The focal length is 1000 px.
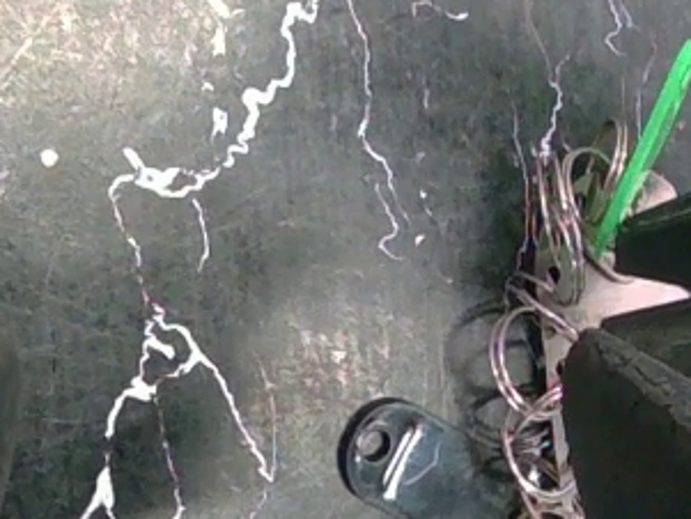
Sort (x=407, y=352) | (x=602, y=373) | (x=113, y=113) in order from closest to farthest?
(x=602, y=373), (x=113, y=113), (x=407, y=352)

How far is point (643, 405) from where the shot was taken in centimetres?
11.8

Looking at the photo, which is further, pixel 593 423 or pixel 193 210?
pixel 193 210

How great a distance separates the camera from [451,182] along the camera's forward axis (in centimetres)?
20.6

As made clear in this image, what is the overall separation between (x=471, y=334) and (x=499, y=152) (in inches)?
1.52

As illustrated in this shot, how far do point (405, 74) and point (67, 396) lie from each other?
0.090 m

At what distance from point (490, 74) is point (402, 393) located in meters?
0.069

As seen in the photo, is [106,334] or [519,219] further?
[519,219]

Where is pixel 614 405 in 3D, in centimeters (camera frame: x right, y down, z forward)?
(3.4, 1.9, 13.0)

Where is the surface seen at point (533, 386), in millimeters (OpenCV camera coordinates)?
(41, 28, 220)

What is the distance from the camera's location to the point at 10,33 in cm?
16.5

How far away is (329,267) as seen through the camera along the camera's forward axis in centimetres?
19.5

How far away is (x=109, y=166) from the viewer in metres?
0.174

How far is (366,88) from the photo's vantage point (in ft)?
0.640

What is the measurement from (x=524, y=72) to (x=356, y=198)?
0.047 m

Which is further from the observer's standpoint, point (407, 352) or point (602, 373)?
point (407, 352)

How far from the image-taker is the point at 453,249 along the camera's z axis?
0.680 ft

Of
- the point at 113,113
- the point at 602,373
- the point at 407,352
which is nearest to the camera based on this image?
the point at 602,373

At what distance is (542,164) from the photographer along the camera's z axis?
0.706ft

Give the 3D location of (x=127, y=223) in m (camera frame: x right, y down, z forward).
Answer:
(-0.039, -0.006, 0.177)

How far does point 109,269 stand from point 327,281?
0.043m

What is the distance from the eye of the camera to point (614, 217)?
224mm
